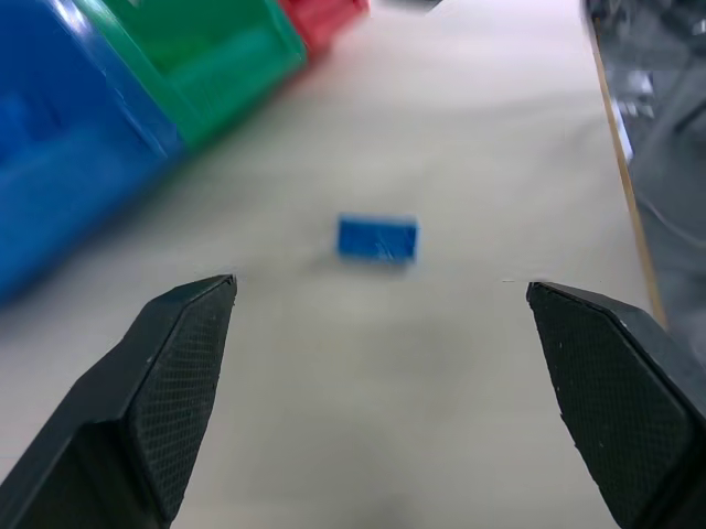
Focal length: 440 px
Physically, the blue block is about 3 centimeters in length.
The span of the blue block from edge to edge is 2 centimeters.
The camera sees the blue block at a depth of 18 centimeters.
